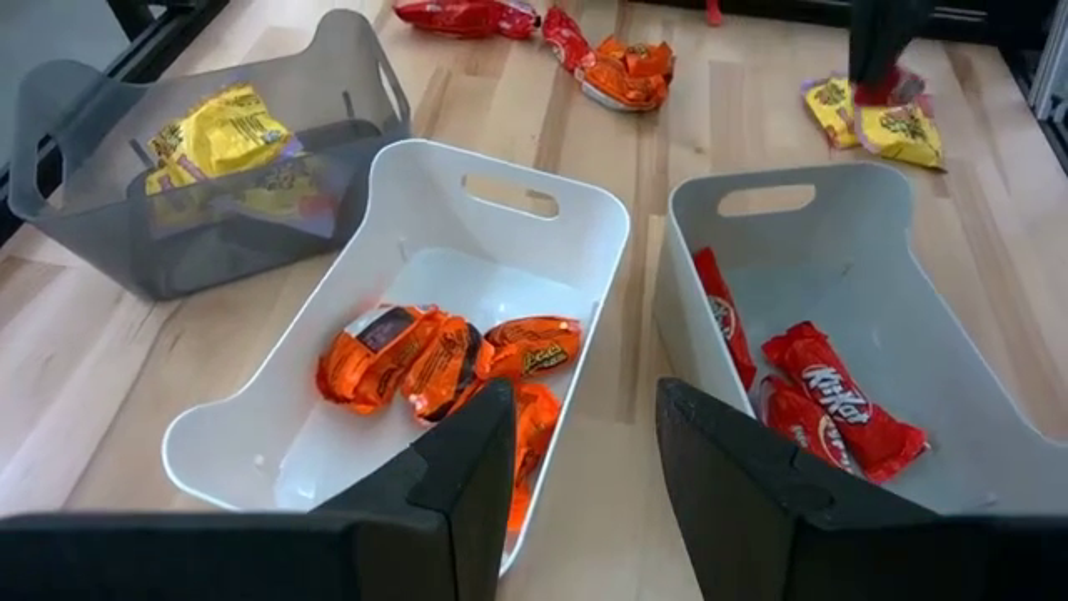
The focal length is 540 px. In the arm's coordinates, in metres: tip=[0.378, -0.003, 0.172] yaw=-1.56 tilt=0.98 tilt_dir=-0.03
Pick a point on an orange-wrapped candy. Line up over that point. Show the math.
Orange-wrapped candy: pixel (536, 343)
Going straight down, the gripper lands at: (542, 568)
Offset right in the picture ~ -0.004 m
Offset up in the picture ~ 0.104 m
Picture right, in the arm's axes = (cos(yaw), sin(yaw)) = (cos(-1.56), sin(-1.56)) = (0.011, -1.000)
Picture up, in the arm's axes = (-sin(yaw), cos(yaw)) = (1.000, 0.011)
Move = offset right * picture right + offset up * picture up = -0.004 * (0.011, -1.000) + 0.104 * (1.000, 0.011) = (0.104, 0.005) m
Target = tip + move = (0.378, -0.003) + (0.104, 0.005) = (0.482, 0.002) m
Length of the move = sqrt(0.104**2 + 0.005**2) = 0.104 m
Already lined up (within 0.02 m)? 0.104 >= 0.02, so no
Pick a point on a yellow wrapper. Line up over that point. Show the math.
Yellow wrapper: pixel (828, 92)
Going straight down, the gripper lands at: (542, 568)
Offset right in the picture ~ 0.234 m
Offset up in the picture ~ 0.347 m
Picture right, in the arm's axes = (cos(yaw), sin(yaw)) = (cos(-1.56), sin(-1.56)) = (0.011, -1.000)
Picture up, in the arm's axes = (-sin(yaw), cos(yaw)) = (1.000, 0.011)
Move = offset right * picture right + offset up * picture up = 0.234 * (0.011, -1.000) + 0.347 * (1.000, 0.011) = (0.350, -0.230) m
Target = tip + move = (0.378, -0.003) + (0.350, -0.230) = (0.728, -0.233) m
Length of the move = sqrt(0.350**2 + (-0.230)**2) = 0.419 m
Already lined up (within 0.02 m)? 0.419 >= 0.02, so no
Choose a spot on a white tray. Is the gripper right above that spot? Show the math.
White tray: pixel (269, 449)
Going straight down, the gripper lands at: (542, 568)
Offset right in the picture ~ -0.131 m
Offset up in the picture ~ 0.047 m
Picture right, in the arm's axes = (cos(yaw), sin(yaw)) = (cos(-1.56), sin(-1.56)) = (0.011, -1.000)
Picture up, in the arm's axes = (-sin(yaw), cos(yaw)) = (1.000, 0.011)
Move = offset right * picture right + offset up * picture up = -0.131 * (0.011, -1.000) + 0.047 * (1.000, 0.011) = (0.046, 0.132) m
Target = tip + move = (0.378, -0.003) + (0.046, 0.132) = (0.424, 0.129) m
Length of the move = sqrt(0.046**2 + 0.132**2) = 0.140 m
Lined up (within 0.02 m)? 0.140 >= 0.02, so no
